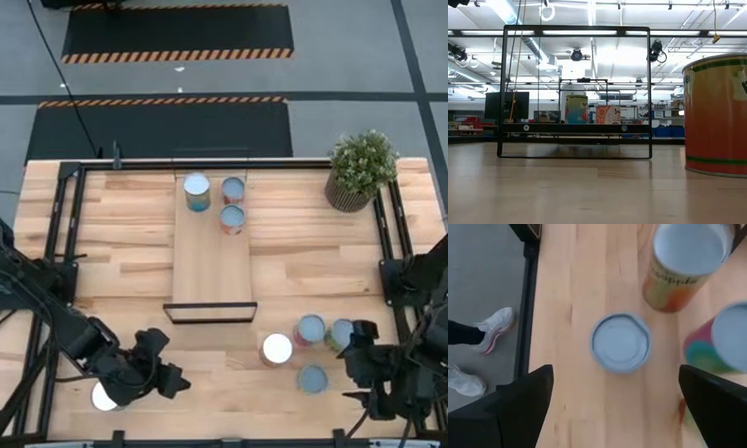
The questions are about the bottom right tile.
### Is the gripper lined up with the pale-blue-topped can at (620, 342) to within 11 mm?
Nope.

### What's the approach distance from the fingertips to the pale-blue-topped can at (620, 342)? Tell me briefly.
It's 98 mm.

